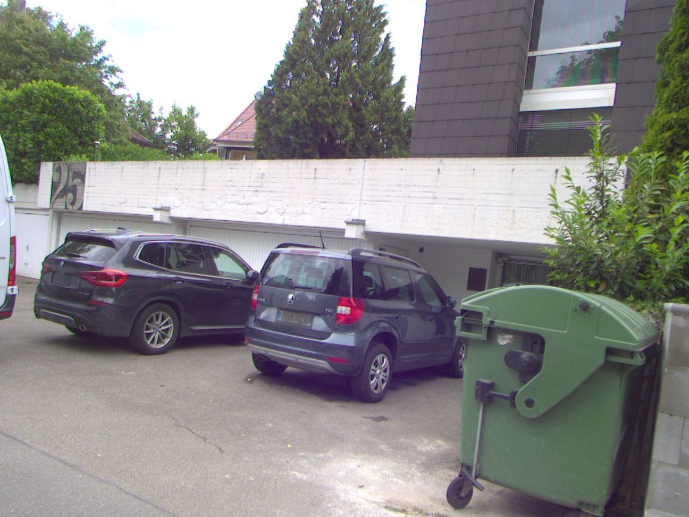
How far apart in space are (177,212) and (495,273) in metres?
7.48

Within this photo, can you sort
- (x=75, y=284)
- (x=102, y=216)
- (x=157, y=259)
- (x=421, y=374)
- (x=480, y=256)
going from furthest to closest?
1. (x=102, y=216)
2. (x=480, y=256)
3. (x=421, y=374)
4. (x=157, y=259)
5. (x=75, y=284)

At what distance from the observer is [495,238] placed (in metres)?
8.72

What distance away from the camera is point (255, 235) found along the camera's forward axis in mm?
12078

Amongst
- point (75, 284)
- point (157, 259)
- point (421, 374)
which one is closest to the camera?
point (75, 284)

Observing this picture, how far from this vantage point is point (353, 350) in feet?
18.3

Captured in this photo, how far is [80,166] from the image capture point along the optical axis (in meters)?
14.6

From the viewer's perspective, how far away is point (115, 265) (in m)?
6.79

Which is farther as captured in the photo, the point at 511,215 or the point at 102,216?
the point at 102,216

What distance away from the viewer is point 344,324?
5.64m

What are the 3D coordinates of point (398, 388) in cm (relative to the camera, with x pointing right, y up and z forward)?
(72, -166, 689)

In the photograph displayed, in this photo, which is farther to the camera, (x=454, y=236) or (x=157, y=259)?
(x=454, y=236)

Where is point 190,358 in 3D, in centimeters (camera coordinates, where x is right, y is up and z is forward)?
(-219, -136, 736)

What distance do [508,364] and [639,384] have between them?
80 cm

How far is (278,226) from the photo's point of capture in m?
11.5

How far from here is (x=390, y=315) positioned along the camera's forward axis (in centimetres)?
607

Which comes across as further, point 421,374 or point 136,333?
point 421,374

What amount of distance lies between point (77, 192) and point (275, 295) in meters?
10.9

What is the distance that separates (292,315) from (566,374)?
358 cm

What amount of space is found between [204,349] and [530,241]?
5422 mm

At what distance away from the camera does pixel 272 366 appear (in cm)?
667

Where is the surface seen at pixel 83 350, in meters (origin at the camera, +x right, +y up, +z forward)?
(-3.54, -1.21, 7.02)

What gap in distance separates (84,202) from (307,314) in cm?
1110
